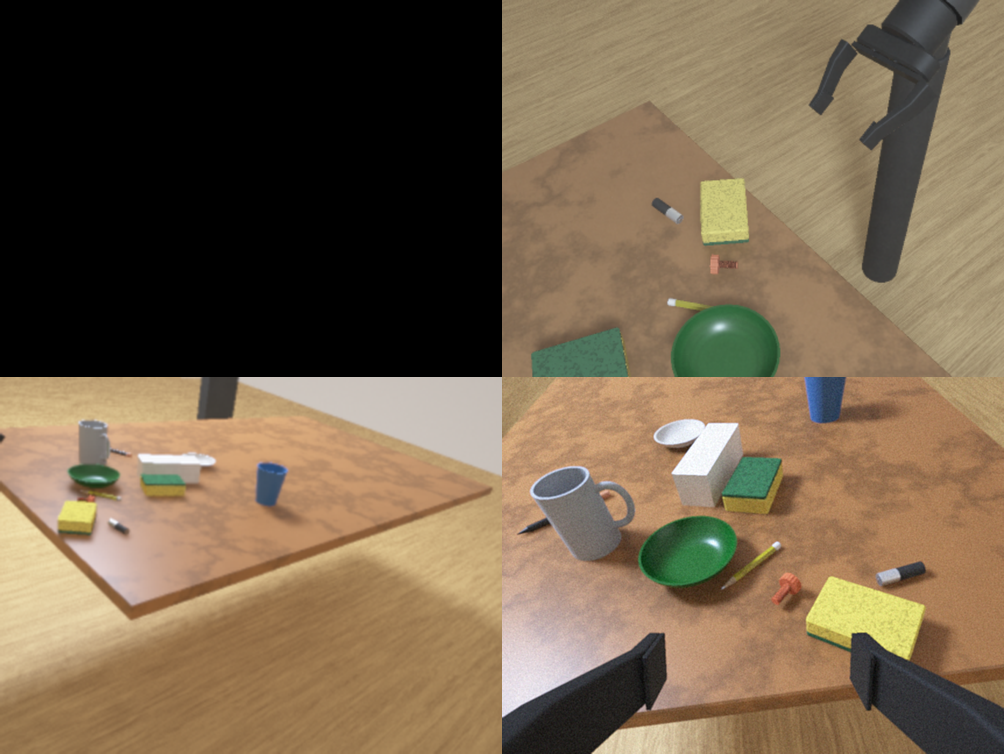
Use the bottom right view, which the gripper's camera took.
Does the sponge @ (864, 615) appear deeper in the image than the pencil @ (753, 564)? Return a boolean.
false
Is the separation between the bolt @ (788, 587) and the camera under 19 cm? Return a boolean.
false
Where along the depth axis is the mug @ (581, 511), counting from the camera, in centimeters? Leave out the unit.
42.9
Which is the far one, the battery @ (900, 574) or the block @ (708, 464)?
block
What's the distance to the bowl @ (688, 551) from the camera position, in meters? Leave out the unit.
0.458
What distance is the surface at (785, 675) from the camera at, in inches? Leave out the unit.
12.9
